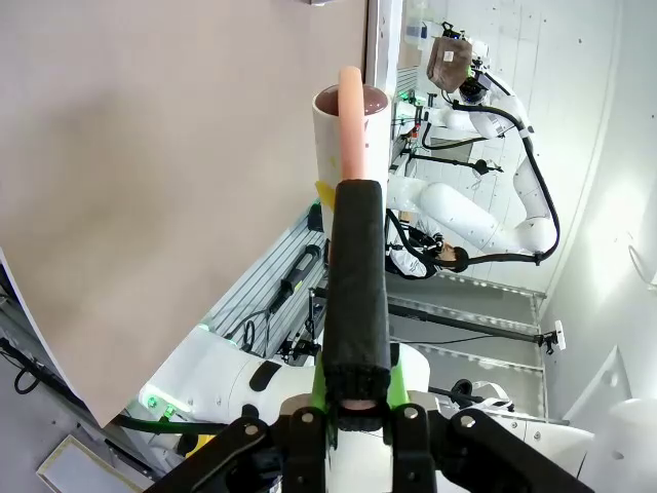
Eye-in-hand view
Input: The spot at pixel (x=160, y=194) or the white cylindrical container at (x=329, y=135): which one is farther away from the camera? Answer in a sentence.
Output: The spot at pixel (x=160, y=194) is further.
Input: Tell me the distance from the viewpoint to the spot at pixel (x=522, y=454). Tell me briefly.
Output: About 7.6 cm from the camera.
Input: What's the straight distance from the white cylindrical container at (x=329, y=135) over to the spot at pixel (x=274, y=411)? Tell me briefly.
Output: approx 39.7 cm
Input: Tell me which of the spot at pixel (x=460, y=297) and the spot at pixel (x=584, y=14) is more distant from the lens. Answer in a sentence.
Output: I think the spot at pixel (x=460, y=297).
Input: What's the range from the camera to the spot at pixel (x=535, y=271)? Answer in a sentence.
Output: I'd estimate 404.0 cm.
